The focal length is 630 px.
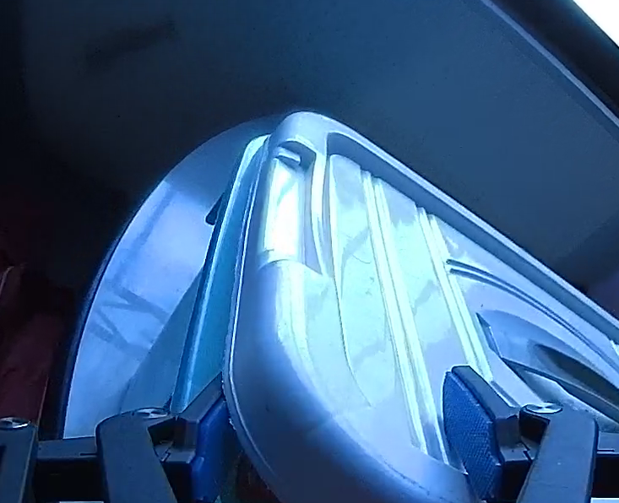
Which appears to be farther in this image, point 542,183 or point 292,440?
point 542,183

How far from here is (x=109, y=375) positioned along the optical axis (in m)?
0.370

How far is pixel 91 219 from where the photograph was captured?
771 millimetres

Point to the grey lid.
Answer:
(359, 324)

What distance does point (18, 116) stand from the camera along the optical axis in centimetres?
81.7

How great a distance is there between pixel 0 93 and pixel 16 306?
13.04 inches

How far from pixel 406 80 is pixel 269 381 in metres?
0.697

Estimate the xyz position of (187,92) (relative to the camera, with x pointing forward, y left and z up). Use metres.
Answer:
(0.799, 0.160, 0.205)

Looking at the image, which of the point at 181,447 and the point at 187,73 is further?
the point at 187,73

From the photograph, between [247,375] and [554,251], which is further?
[554,251]

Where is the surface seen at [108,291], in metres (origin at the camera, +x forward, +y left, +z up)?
(0.414, 0.136, -0.027)

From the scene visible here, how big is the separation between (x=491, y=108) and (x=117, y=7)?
1.614 ft

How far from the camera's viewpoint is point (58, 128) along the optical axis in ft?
2.772

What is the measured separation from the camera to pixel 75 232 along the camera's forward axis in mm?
722

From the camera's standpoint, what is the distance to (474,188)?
0.853 m

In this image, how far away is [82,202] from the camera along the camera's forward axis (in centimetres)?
78.5

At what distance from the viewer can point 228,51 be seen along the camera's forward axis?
76.0 cm

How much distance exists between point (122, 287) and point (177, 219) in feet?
0.273
